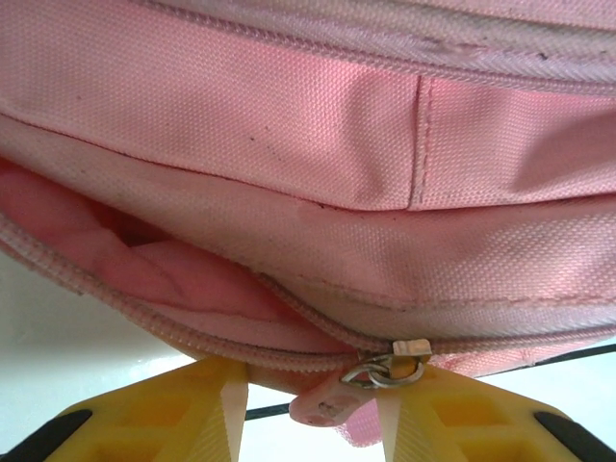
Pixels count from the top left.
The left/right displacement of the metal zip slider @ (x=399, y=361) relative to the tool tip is 1.7 centimeters to the right.
